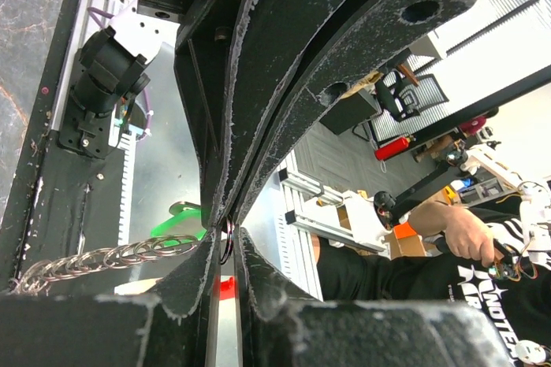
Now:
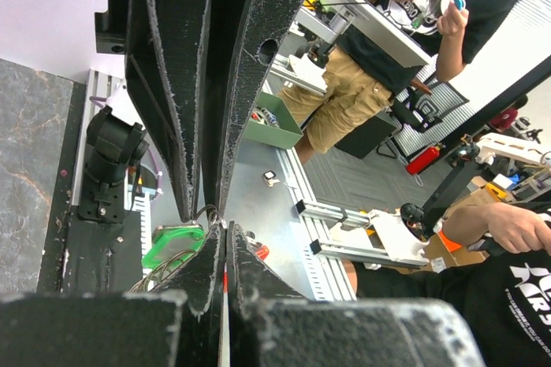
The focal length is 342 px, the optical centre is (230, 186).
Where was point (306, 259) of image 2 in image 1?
[279, 227]
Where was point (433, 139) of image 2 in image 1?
[406, 130]
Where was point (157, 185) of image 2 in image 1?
[146, 125]
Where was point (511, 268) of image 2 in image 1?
[459, 268]
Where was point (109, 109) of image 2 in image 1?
[111, 31]
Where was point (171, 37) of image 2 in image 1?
moved
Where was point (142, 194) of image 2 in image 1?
[129, 132]
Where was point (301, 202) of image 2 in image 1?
[284, 171]
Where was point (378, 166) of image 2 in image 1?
[350, 145]
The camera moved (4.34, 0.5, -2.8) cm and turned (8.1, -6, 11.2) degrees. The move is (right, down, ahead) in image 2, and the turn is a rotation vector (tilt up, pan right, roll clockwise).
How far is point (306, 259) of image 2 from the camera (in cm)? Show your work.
Same point in image 1: (279, 227)
Lens distortion: small
Corrected for the turn = (279, 227) rotated by (-8.1, 6, -11.2) degrees = (330, 264)
Parallax in x = 330 - 306 = 24 px
Pixels from centre = 330 - 230 = 100 px
Depth = (focal length × move right - pixels from centre × move ahead) / parallax = (342 × 4.34 - 100 × (-2.8)) / 24 = (1484.28 - (-280)) / 24 = 1764.28 / 24 = 73.5 cm
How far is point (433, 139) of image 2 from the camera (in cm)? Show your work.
Same point in image 1: (406, 130)
Lens distortion: small
Corrected for the turn = (406, 130) rotated by (-8.1, 6, -11.2) degrees = (439, 139)
Parallax in x = 439 - 433 = 6 px, too small to triangulate
Estimated depth ≈ 379.9 cm
